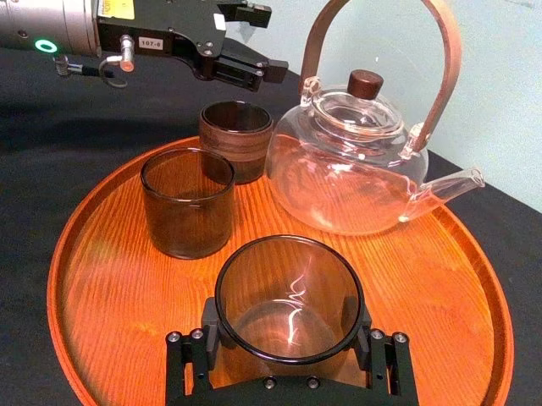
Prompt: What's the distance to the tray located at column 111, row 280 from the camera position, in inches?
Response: 9.0 inches

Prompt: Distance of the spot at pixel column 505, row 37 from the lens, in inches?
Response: 14.0 inches

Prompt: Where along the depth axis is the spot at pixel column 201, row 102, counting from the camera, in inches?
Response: 18.8 inches

